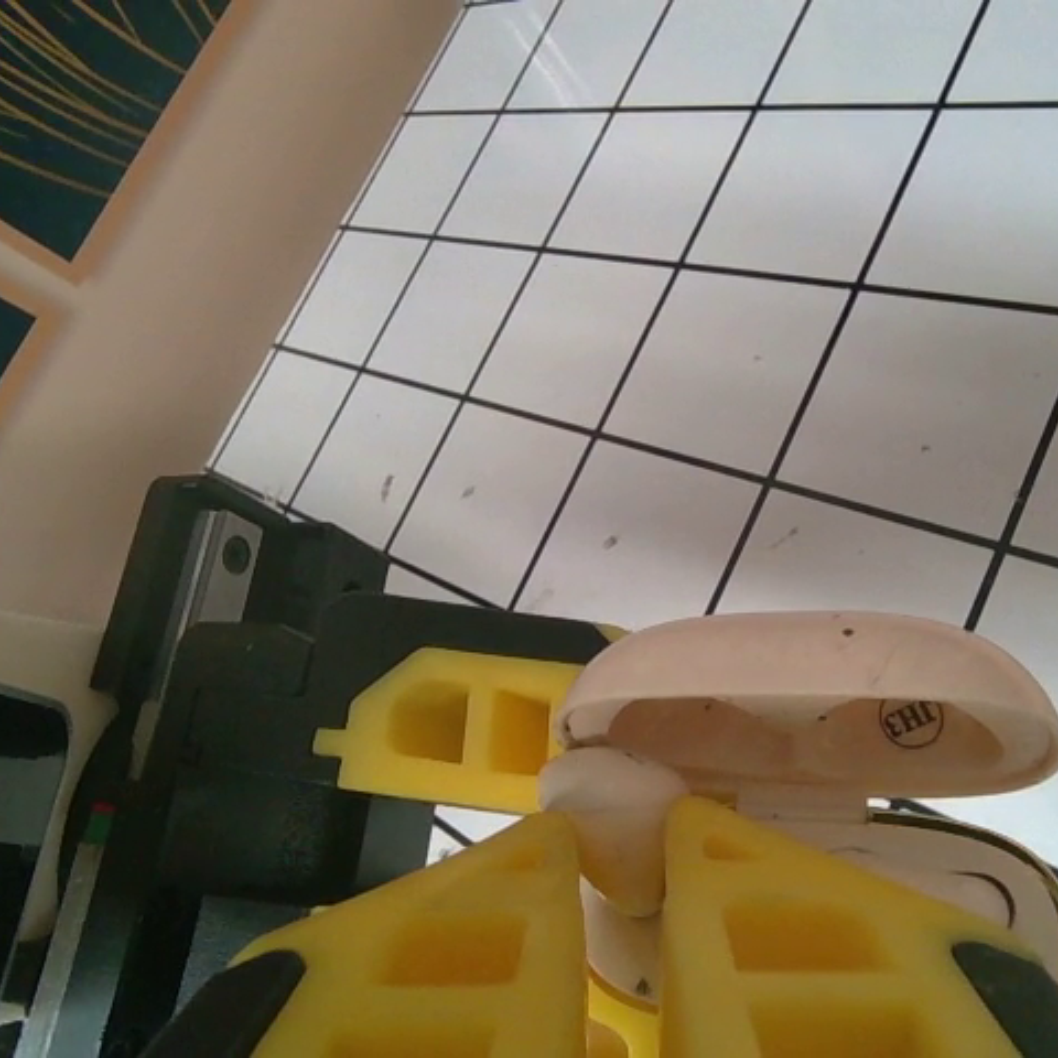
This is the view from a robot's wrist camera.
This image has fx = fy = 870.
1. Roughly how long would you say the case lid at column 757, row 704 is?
~49 millimetres.
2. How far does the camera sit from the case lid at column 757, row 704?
~94 millimetres.
